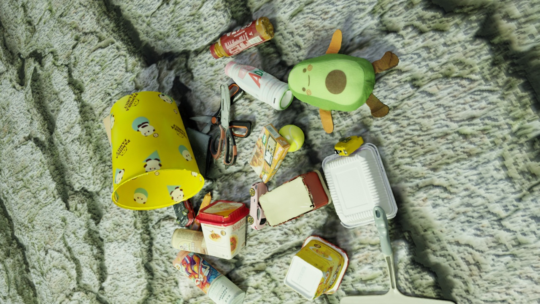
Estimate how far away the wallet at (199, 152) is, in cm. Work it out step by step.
Edge pixels: (188, 127), (205, 177)
True size ≈ 14.9 cm
Apparent size = √((205 − 188)² + (177 − 127)²) = 53 px
Focal length ≈ 390 px
Depth = focal length × true size ÷ apparent size = 390 × 14.9 ÷ 53 = 109.6 cm
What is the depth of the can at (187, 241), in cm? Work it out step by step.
Edge pixels: (171, 238), (205, 243)
True size ≈ 9.5 cm
Apparent size = √((205 − 171)² + (243 − 238)²) = 34 px
Depth = focal length × true size ÷ apparent size = 390 × 9.5 ÷ 34 = 109.0 cm
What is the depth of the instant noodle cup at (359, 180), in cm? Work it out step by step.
Edge pixels: (364, 143), (389, 219)
True size ≈ 17.6 cm
Apparent size = √((389 − 364)² + (219 − 143)²) = 80 px
Depth = focal length × true size ÷ apparent size = 390 × 17.6 ÷ 80 = 85.8 cm
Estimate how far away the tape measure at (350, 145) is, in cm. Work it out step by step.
Edge pixels: (334, 148), (363, 142)
True size ≈ 6.6 cm
Apparent size = √((363 − 334)² + (148 − 142)²) = 30 px
Depth = focal length × true size ÷ apparent size = 390 × 6.6 ÷ 30 = 85.8 cm
